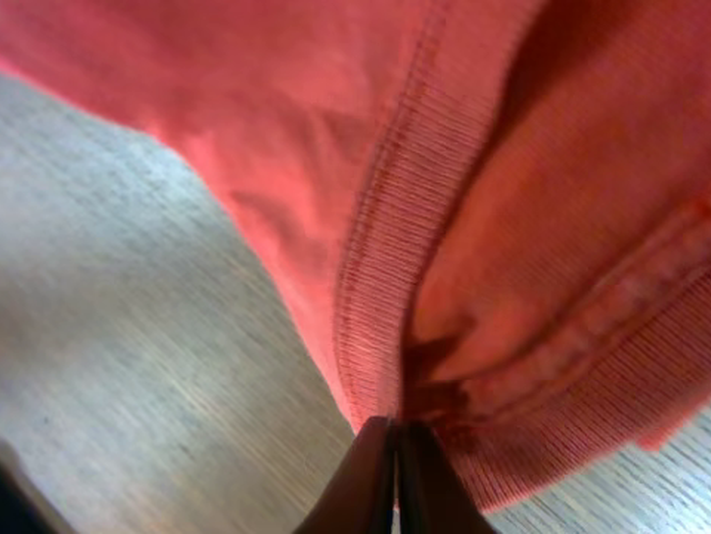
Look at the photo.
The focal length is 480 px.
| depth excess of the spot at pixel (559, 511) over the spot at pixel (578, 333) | 3 cm |
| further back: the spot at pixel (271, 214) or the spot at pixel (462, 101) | the spot at pixel (271, 214) |
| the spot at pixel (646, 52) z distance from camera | 7 cm |
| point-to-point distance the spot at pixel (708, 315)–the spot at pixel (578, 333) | 2 cm |
